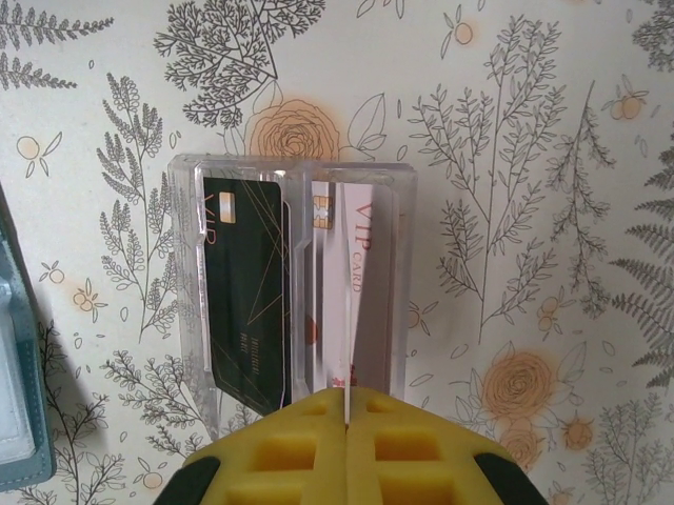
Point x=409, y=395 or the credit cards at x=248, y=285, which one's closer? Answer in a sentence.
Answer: I'd say the credit cards at x=248, y=285.
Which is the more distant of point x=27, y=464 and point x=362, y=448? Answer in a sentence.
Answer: That would be point x=27, y=464.
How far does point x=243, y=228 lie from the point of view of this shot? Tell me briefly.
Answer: About 0.144 m.
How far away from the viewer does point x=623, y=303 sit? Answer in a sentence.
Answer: The camera is 0.224 m from point x=623, y=303.
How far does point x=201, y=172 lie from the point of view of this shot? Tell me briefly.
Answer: Depth: 0.157 m.
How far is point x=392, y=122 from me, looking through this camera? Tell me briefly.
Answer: About 0.181 m.
